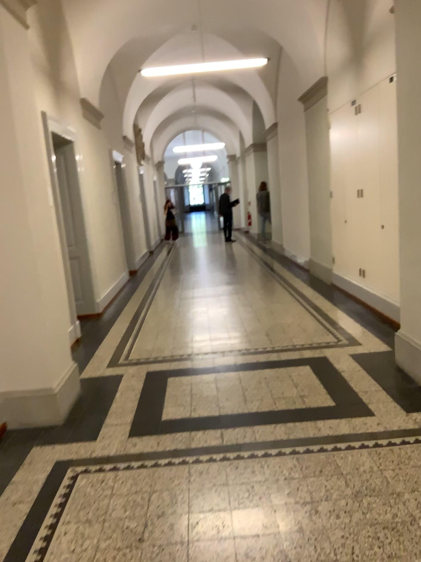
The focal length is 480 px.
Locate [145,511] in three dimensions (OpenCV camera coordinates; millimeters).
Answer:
(-315, 1112, 2319)

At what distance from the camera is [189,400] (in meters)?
3.58

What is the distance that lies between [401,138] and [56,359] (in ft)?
9.52

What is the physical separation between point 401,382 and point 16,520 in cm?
269

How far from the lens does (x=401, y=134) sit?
11.2 feet

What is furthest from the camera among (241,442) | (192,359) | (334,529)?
(192,359)

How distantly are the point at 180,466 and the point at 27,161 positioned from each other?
7.37ft

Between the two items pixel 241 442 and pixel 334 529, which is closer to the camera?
pixel 334 529

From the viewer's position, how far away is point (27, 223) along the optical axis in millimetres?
3258

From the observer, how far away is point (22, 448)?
9.93 feet

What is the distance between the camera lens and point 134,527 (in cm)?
221

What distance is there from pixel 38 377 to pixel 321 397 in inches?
78.7

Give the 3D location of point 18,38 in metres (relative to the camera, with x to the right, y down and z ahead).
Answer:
(-1.32, -1.67, 3.30)

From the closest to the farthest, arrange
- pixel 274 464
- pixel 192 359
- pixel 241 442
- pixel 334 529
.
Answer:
1. pixel 334 529
2. pixel 274 464
3. pixel 241 442
4. pixel 192 359

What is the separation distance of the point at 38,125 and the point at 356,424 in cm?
301

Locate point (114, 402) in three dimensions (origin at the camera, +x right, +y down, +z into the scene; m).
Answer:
(-0.74, 0.92, 3.65)

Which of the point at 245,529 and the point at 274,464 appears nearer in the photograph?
the point at 245,529

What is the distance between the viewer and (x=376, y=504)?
2234 millimetres

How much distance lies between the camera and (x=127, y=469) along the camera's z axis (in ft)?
8.89

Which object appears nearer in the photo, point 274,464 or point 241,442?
point 274,464

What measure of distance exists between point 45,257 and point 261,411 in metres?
1.87

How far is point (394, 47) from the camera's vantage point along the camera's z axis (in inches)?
143

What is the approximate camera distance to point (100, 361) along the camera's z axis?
15.1ft
